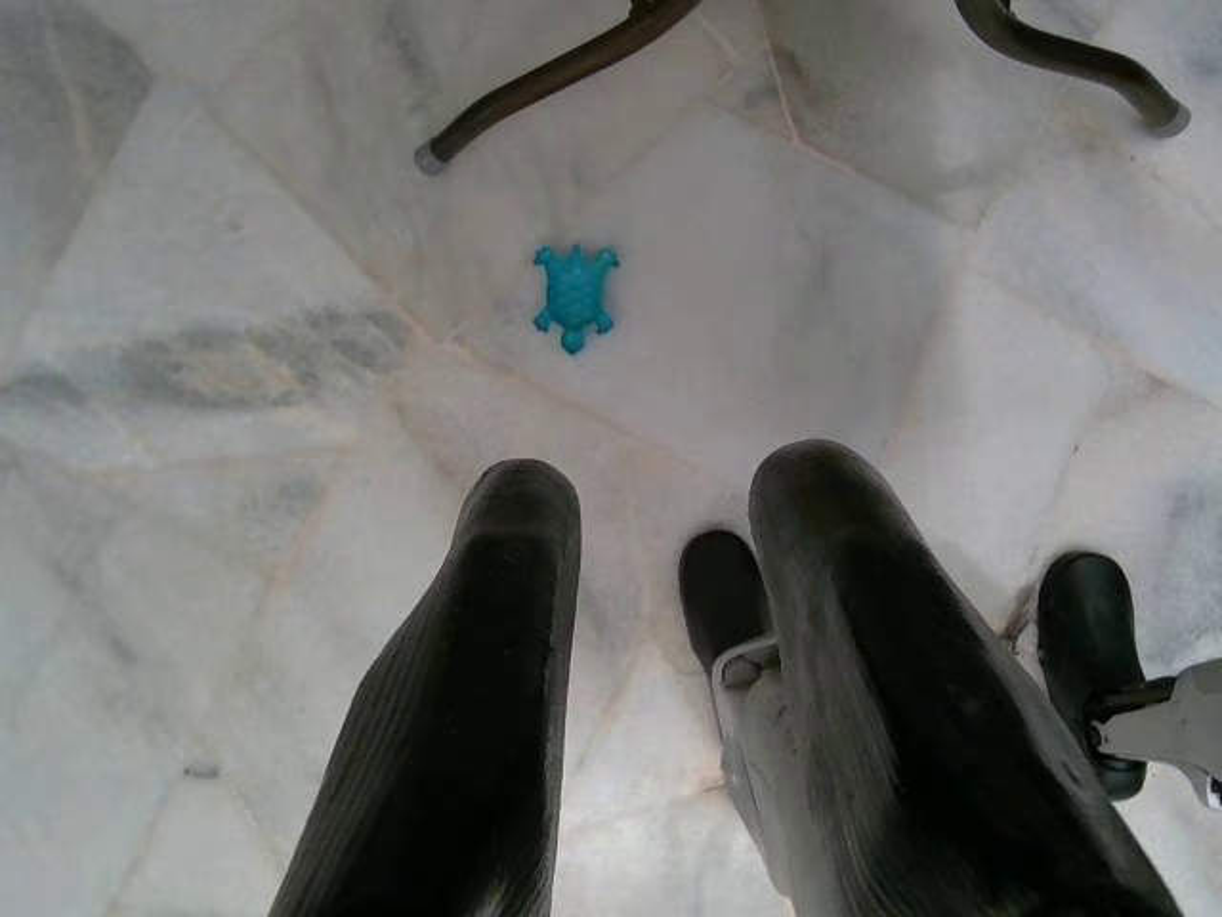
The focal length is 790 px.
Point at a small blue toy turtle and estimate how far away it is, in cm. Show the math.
Location: (571, 295)
Endpoints: (577, 247), (577, 352)
Size in the image = 352 - 247 = 105 px
True size ≈ 8.7 cm
Depth = focal length · true size / size in the image = 790 · 8.7 / 105 = 65.5 cm
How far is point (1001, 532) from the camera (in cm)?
65.1
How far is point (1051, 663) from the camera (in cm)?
63.3
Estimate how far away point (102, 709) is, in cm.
67.8
